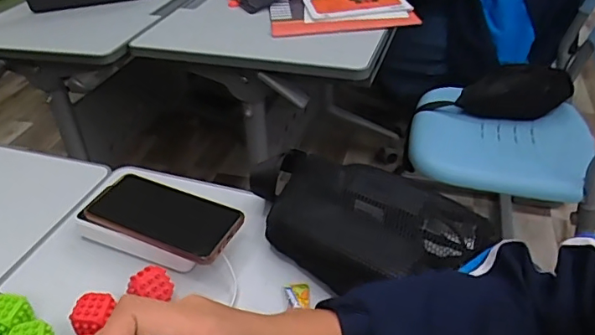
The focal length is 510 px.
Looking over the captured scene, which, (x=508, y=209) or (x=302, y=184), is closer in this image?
(x=302, y=184)

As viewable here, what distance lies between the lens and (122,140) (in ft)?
6.427

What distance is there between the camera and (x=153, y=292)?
455 millimetres

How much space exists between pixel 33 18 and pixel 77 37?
0.117 metres

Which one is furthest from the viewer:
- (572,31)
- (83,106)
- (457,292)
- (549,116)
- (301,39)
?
(83,106)

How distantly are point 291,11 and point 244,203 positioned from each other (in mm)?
657

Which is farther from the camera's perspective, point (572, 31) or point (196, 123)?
point (196, 123)

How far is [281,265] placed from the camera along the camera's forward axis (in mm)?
518

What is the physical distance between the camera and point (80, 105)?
6.082 ft

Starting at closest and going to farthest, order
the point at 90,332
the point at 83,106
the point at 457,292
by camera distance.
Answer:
the point at 457,292 → the point at 90,332 → the point at 83,106

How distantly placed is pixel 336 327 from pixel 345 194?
0.635ft

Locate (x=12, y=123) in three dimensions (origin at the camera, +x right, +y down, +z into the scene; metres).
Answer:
(-1.200, -0.184, 2.020)

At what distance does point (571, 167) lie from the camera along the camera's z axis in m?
1.108

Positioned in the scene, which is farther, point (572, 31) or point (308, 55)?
point (572, 31)

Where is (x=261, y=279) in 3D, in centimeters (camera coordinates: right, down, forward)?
(-3.7, 11.1, 50.2)

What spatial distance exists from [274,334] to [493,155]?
3.292 ft

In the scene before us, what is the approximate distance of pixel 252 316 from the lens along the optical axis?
30.7 cm

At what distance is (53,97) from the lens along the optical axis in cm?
115.6

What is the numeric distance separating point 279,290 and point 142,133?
1585 mm

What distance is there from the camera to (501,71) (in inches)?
51.10

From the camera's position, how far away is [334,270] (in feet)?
1.575

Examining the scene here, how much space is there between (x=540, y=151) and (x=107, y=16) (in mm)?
1075

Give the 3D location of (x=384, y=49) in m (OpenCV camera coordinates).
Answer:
(0.172, -0.237, 1.033)
